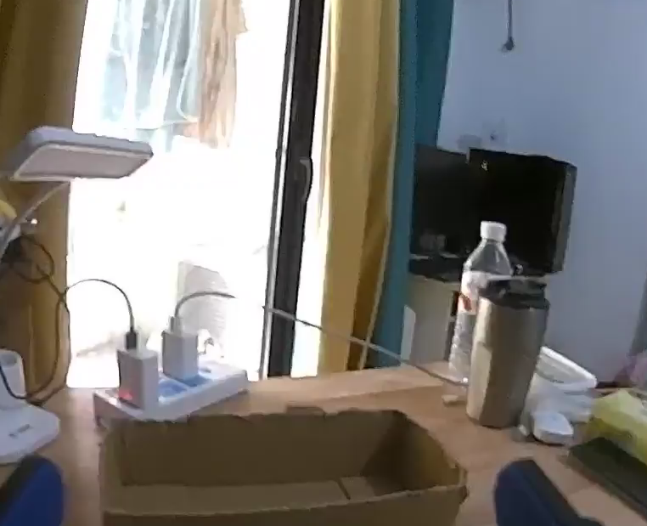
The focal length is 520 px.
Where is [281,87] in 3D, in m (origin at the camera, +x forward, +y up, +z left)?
(1.441, 0.508, 0.113)

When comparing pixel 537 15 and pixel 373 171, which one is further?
pixel 537 15

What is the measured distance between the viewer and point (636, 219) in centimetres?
199.4

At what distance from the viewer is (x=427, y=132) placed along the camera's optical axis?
1.86 meters

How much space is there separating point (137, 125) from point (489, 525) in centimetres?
173.8

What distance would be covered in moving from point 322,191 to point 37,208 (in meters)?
0.76

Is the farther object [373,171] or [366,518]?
[373,171]

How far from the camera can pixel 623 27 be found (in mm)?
1900

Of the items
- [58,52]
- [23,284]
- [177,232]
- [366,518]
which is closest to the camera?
[366,518]

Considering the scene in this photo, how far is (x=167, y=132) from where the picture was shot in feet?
5.87

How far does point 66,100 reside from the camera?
59.0 cm

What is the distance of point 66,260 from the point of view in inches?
24.82

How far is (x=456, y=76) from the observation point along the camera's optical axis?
7.596 feet

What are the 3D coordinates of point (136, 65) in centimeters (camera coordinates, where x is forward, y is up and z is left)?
(172.0, 73.3, 66.1)

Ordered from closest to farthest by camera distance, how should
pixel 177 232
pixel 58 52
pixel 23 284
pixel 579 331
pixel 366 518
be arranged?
1. pixel 366 518
2. pixel 23 284
3. pixel 58 52
4. pixel 177 232
5. pixel 579 331

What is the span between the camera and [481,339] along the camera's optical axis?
58.4 centimetres

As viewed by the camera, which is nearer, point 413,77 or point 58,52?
point 58,52

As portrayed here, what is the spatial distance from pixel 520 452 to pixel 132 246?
1718 millimetres

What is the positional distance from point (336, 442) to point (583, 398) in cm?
37.4

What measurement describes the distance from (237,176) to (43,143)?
5.325 feet

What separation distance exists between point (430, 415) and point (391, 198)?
0.79 meters

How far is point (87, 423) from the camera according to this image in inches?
19.41

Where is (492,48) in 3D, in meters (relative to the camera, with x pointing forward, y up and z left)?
(2.228, 1.016, -0.808)
